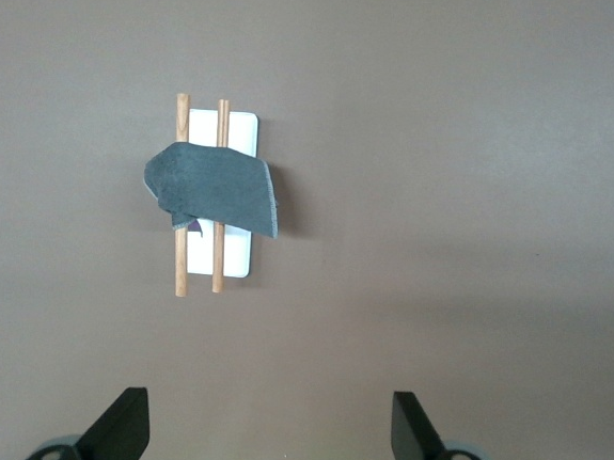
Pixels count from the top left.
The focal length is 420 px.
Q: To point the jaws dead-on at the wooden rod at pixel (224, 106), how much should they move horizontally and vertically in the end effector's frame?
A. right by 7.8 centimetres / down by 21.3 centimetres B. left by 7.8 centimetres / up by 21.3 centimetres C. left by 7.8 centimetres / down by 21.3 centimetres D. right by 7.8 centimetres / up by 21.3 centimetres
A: B
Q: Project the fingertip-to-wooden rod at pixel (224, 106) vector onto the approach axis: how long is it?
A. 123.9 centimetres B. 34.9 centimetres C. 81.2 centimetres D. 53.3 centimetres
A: B
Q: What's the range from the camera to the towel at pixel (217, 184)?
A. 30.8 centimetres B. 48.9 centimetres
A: B
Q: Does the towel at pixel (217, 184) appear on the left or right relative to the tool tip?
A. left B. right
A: A
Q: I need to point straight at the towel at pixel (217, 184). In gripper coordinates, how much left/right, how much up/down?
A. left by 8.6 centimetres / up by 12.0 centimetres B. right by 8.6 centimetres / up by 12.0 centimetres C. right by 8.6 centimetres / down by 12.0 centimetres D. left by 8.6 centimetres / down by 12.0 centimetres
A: A
